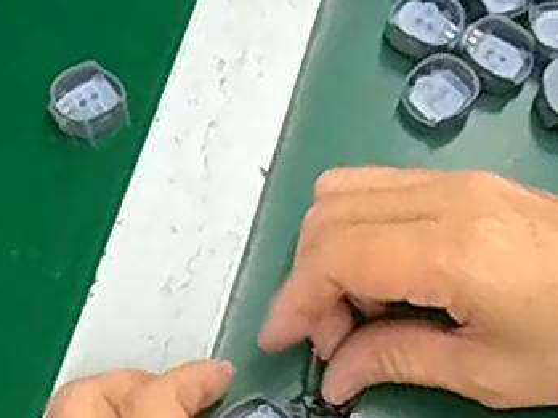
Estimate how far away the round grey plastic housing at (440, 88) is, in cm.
40.9
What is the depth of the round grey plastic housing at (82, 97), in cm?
42.3
